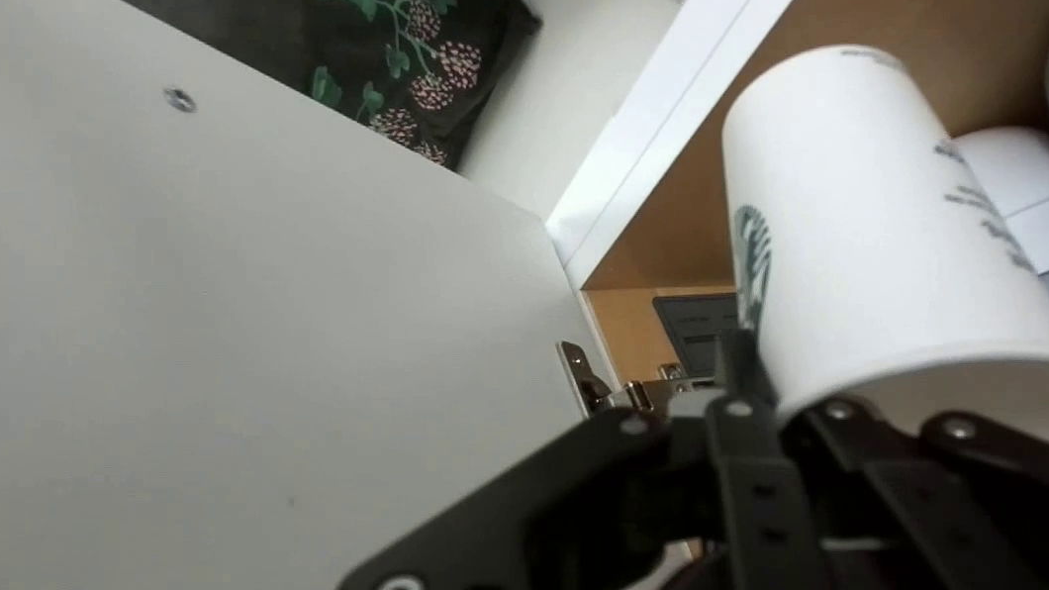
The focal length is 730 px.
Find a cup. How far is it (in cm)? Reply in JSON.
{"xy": [888, 236], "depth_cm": 14.0}
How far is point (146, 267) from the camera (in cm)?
18.4
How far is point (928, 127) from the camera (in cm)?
16.7
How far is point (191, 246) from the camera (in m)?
0.199
